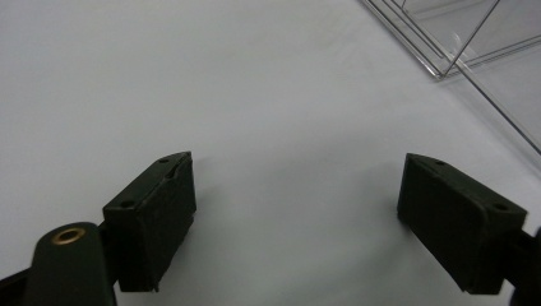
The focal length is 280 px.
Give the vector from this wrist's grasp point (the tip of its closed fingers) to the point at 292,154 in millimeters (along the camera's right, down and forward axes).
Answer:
(0, -7, 3)

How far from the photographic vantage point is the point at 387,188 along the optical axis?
109 millimetres

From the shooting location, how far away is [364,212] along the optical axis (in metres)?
0.105

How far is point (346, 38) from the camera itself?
0.497 ft

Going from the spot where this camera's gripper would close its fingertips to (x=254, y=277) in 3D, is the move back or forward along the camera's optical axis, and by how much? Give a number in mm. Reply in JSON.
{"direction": "back", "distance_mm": 20}

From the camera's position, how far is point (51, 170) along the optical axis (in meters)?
0.115

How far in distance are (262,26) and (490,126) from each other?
0.409ft

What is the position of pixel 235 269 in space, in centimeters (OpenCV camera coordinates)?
(-1.2, 4.0, 9.5)

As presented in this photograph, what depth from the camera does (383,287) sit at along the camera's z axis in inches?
3.61

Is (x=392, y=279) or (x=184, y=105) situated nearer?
(x=392, y=279)

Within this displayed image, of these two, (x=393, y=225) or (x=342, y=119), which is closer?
(x=393, y=225)

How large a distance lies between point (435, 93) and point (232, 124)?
0.098m

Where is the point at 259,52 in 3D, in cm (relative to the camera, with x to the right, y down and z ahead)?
(-0.6, -5.3, 14.7)

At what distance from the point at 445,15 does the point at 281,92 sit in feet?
0.367

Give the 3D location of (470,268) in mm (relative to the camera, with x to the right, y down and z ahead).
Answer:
(46, 27, 63)

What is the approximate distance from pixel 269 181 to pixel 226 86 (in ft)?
0.181

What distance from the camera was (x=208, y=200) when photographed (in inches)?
4.23

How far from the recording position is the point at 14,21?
0.163 meters

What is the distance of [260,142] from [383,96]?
0.207 ft

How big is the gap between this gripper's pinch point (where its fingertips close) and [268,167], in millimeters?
11

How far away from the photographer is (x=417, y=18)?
0.158 metres

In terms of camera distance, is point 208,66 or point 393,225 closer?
point 393,225

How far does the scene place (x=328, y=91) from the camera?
134 mm

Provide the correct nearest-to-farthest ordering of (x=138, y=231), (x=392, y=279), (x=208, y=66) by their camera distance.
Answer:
(x=138, y=231) < (x=392, y=279) < (x=208, y=66)

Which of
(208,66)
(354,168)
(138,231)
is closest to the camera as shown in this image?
(138,231)

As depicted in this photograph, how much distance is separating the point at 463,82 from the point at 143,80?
159 mm

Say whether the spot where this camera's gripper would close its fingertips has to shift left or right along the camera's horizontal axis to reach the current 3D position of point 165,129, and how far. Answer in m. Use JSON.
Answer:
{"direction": "left", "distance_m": 0.057}
